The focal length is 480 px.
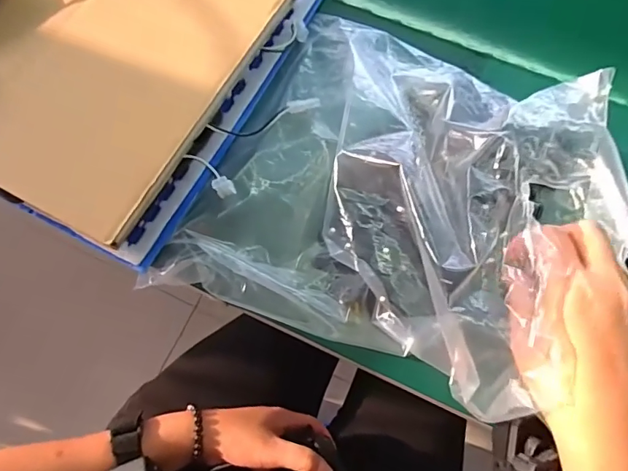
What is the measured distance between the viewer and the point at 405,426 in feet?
1.825

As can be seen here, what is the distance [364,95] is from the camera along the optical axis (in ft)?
1.136

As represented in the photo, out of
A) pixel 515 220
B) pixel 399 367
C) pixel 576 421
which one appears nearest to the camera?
pixel 576 421

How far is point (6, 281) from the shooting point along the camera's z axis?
1.322 metres

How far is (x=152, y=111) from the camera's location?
426 millimetres

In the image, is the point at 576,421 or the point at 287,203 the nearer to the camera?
the point at 576,421

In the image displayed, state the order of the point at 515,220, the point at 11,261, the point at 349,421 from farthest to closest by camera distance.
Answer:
the point at 11,261 > the point at 349,421 > the point at 515,220

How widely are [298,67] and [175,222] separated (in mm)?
167

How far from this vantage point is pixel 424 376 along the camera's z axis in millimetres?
324

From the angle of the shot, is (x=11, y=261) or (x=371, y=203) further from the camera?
(x=11, y=261)

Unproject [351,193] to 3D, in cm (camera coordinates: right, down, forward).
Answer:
(2.5, -2.8, 32.2)

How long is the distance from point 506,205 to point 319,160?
13.3 cm

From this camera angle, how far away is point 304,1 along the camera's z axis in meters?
0.432

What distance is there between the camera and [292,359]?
0.572 m

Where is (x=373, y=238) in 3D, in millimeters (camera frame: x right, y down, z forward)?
(38, 2, 313)

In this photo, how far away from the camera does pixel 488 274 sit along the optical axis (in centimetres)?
29.2

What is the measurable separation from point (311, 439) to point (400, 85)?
32.4cm

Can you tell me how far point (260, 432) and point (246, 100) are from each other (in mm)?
286

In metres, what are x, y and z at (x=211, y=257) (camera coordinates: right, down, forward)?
(-0.073, 0.016, 0.335)

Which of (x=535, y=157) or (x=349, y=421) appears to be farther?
(x=349, y=421)

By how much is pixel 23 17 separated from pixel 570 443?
1.553ft

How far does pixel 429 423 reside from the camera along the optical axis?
1.853ft

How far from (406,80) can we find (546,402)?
25.8cm
